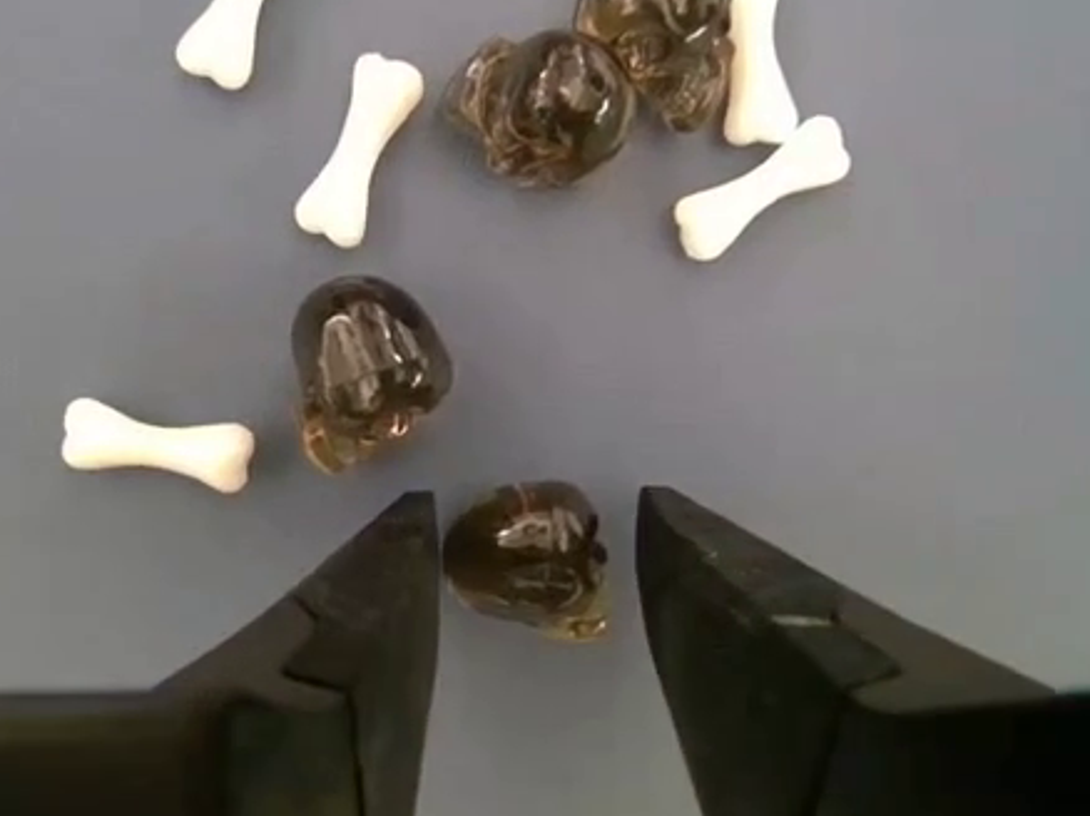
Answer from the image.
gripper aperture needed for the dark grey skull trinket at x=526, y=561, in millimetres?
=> About 21 mm across.
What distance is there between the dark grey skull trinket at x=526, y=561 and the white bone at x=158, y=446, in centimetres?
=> It comes to 5.0 cm.
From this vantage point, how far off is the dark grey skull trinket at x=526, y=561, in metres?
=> Approximately 0.102 m.
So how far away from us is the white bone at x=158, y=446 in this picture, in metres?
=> It's about 0.107 m away.
